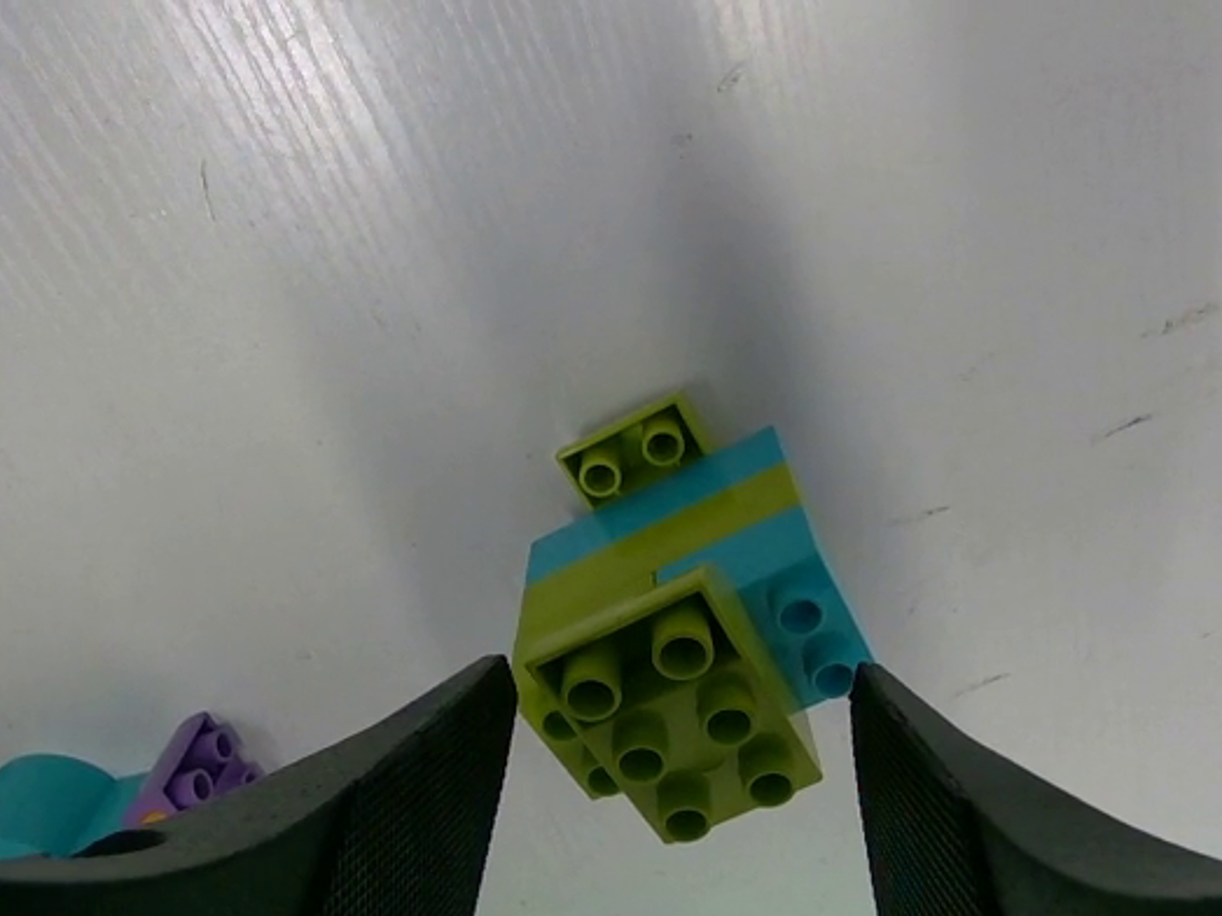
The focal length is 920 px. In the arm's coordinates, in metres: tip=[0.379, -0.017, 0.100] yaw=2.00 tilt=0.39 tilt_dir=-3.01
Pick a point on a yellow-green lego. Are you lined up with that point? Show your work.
Yellow-green lego: at (648, 445)
Spot straight below the gripper: (676, 661)
Offset right in the picture ≈ 0.000 m
Offset up in the picture ≈ 0.007 m
Picture right, in the arm's axes = (cos(yaw), sin(yaw)) = (cos(2.00), sin(2.00)) = (-0.416, 0.909)
Picture up, in the arm's axes = (-sin(yaw), cos(yaw)) = (-0.909, -0.416)
Move = offset right · picture right + offset up · picture up = 0.000 · (-0.416, 0.909) + 0.007 · (-0.909, -0.416) = (-0.006, -0.003) m
Goal = tip + move = (0.379, -0.017) + (-0.006, -0.003) = (0.373, -0.020) m
Distance to move = √((-0.006)² + (-0.003)²) = 0.007 m
Lined up (within 0.02 m)? 0.007 < 0.02, so yes
